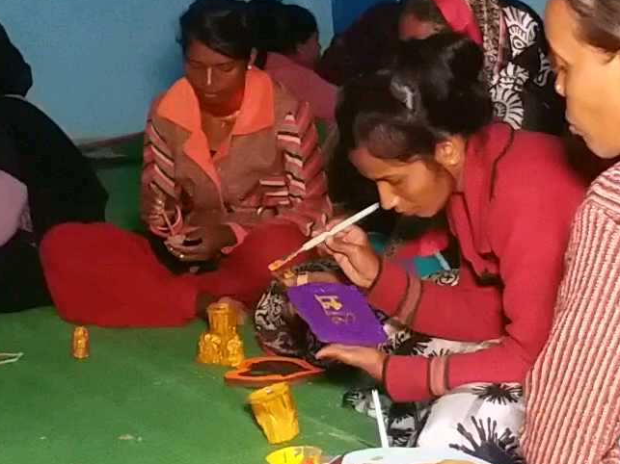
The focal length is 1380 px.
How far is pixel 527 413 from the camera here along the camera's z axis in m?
1.37

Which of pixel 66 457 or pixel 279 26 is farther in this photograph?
pixel 279 26

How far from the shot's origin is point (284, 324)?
3.13 metres

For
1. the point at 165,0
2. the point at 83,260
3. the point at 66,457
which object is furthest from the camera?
the point at 165,0

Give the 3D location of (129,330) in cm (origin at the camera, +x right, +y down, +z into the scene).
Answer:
(-46, 26, 372)

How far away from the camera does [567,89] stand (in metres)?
1.39

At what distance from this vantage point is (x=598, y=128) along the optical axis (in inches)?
54.6

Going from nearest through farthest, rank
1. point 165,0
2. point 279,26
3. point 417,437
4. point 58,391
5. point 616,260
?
point 616,260 → point 417,437 → point 58,391 → point 279,26 → point 165,0

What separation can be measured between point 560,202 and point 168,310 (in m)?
1.78

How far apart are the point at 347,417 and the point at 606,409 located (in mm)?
1443

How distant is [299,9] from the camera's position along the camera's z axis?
5822 millimetres

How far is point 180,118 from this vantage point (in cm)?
371

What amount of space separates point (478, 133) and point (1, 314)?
209 cm

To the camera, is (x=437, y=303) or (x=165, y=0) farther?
(x=165, y=0)

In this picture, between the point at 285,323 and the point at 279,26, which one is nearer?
the point at 285,323

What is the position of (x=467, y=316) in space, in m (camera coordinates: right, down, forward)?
(0.29, 0.15, 2.49)

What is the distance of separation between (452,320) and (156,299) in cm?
138

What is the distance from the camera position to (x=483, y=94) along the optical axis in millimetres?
2353

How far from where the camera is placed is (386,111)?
7.58 ft

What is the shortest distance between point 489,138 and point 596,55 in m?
1.00

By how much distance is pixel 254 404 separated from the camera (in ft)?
8.38

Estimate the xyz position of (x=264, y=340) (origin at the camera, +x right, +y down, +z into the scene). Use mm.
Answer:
(-98, 246, 3182)

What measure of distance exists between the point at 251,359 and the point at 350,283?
0.53 meters
